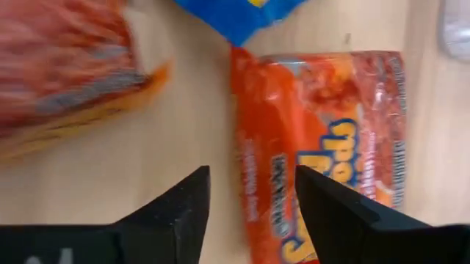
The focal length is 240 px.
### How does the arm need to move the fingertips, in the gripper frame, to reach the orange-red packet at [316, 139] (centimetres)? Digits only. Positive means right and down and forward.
[3.3, -0.9, 1.9]

